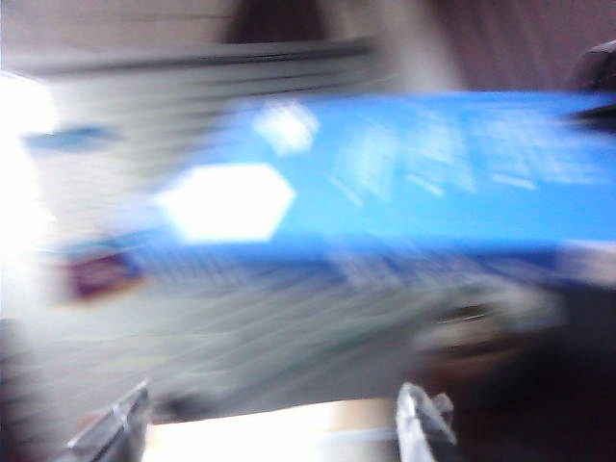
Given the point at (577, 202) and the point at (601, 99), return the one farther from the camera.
the point at (601, 99)
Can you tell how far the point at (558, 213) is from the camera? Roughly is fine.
23 cm
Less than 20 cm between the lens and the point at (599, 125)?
no
